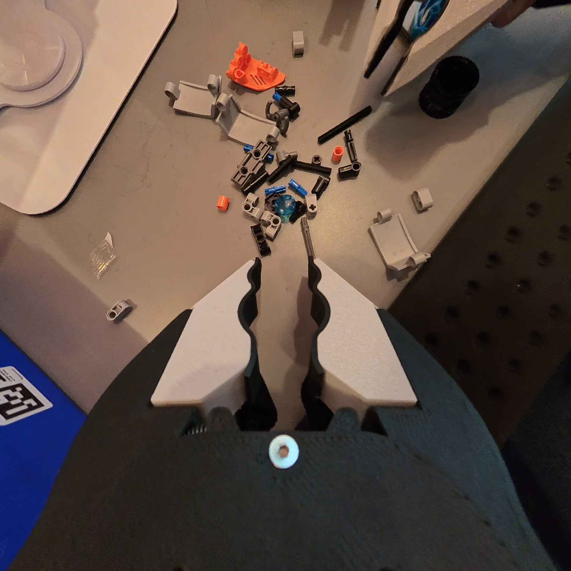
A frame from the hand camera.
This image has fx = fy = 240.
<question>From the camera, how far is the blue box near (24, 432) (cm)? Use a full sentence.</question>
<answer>The camera is separated from the blue box near (24, 432) by 13.3 centimetres.</answer>
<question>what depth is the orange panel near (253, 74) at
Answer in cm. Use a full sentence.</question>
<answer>Measured from the camera, the orange panel near (253, 74) is 19.1 centimetres away.</answer>
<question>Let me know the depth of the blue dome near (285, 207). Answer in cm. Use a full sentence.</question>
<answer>The blue dome near (285, 207) has a depth from the camera of 17.4 centimetres.</answer>
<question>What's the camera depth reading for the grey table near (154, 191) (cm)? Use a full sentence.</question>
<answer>The range from the camera to the grey table near (154, 191) is 18.7 centimetres.</answer>
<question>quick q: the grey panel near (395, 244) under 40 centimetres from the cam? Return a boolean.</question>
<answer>true</answer>
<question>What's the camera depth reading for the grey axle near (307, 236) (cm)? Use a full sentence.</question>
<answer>The depth of the grey axle near (307, 236) is 17.4 centimetres.</answer>
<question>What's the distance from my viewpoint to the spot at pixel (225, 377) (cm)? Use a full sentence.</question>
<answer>Seen from the camera, the spot at pixel (225, 377) lies at a depth of 6.8 centimetres.</answer>
